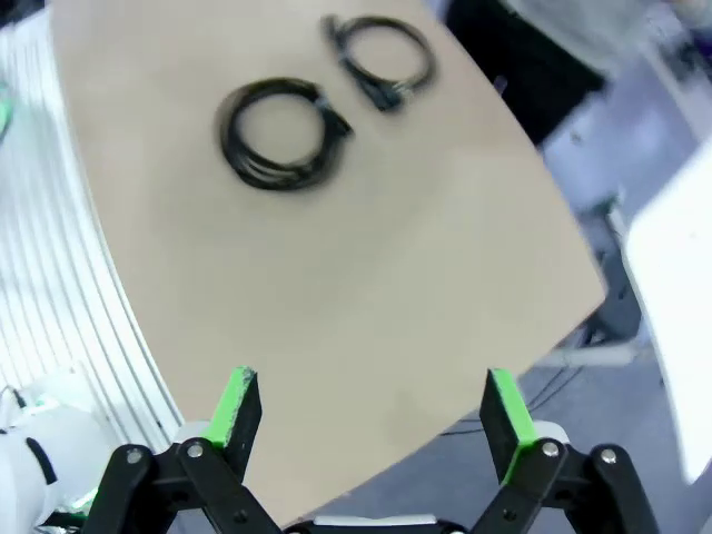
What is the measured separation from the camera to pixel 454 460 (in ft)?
4.431

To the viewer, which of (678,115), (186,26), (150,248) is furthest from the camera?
(678,115)

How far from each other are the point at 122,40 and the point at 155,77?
0.111 m

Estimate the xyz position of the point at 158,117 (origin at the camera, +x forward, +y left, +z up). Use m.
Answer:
(0.444, 0.258, 0.205)

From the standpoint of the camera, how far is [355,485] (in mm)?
419

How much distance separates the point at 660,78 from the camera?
7.203 ft

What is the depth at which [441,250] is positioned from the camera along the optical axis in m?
0.491

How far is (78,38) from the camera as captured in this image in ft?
1.438

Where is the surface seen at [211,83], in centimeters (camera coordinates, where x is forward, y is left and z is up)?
(46.8, 19.6, 25.7)

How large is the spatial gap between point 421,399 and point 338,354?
11.3 cm

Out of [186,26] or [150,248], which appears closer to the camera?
[150,248]

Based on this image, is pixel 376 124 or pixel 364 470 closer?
pixel 364 470

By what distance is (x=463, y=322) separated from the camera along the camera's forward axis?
482 mm

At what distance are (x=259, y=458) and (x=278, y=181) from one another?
12.47 inches

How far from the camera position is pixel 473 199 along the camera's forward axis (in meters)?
0.515

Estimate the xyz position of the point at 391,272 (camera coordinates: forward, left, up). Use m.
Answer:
(0.472, -0.038, 0.005)

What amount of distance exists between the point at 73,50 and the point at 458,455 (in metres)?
1.597

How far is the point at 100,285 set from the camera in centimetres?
52.1

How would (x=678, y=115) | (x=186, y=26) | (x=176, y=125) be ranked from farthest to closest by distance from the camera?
(x=678, y=115) > (x=186, y=26) > (x=176, y=125)

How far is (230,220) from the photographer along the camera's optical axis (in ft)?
1.449

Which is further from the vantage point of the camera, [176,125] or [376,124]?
[376,124]

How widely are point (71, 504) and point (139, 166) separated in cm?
44.9

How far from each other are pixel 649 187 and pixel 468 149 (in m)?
2.065
